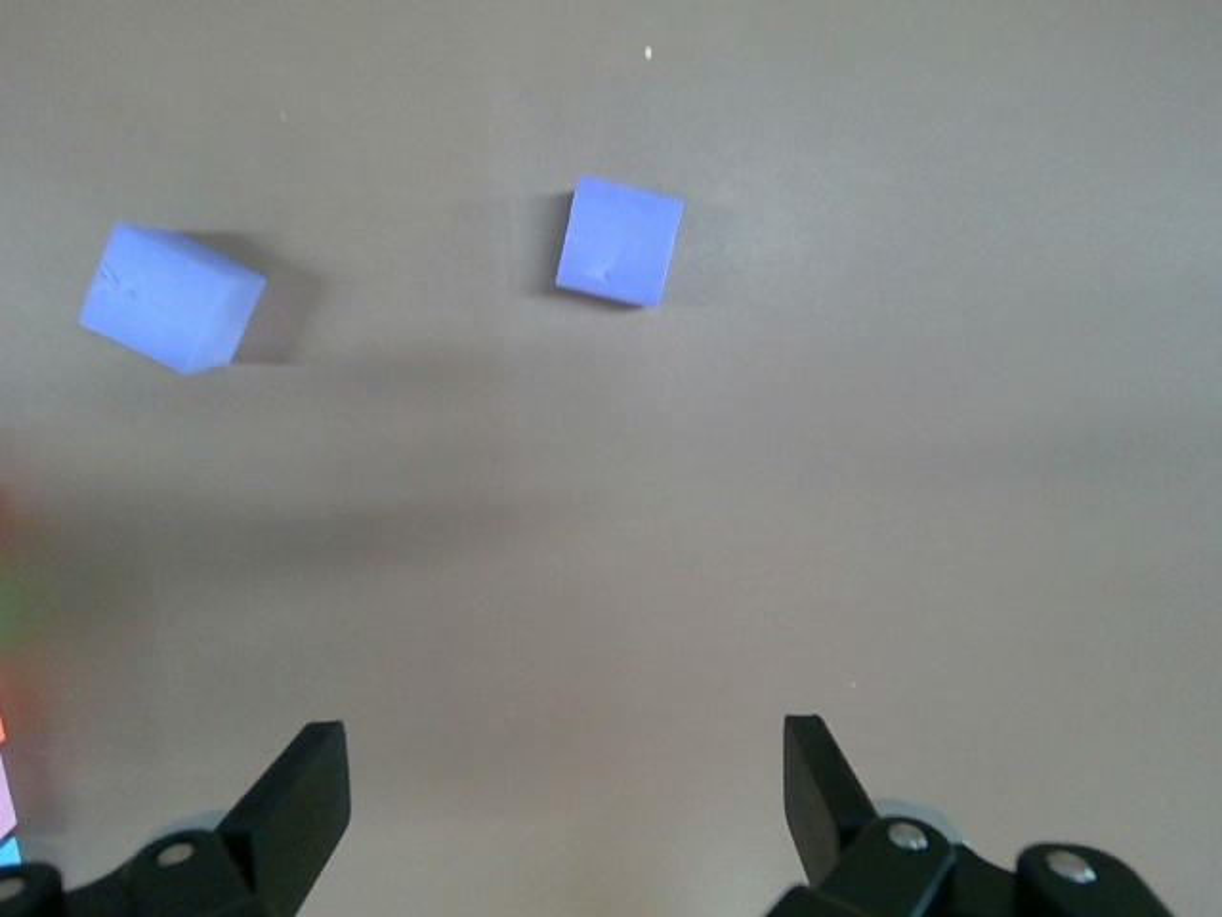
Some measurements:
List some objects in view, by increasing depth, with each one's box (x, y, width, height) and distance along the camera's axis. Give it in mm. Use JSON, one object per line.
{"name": "blue cube", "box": [80, 224, 185, 149], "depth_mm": 395}
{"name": "blue cube", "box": [556, 176, 128, 132], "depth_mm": 409}

